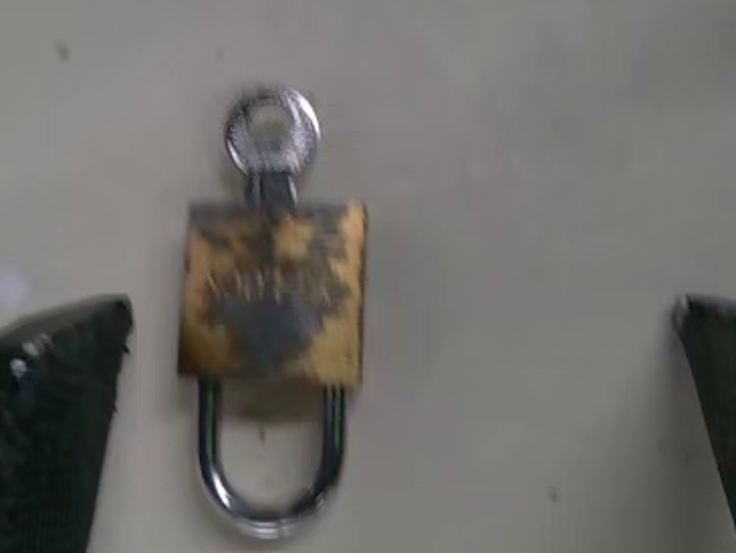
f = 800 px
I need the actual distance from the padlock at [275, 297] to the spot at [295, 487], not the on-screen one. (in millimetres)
24

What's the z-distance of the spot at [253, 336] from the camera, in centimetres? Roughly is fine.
10

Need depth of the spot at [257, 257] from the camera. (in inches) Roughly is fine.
4

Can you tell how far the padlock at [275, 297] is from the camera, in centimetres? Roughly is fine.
10

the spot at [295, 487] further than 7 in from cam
no

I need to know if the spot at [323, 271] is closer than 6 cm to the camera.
no

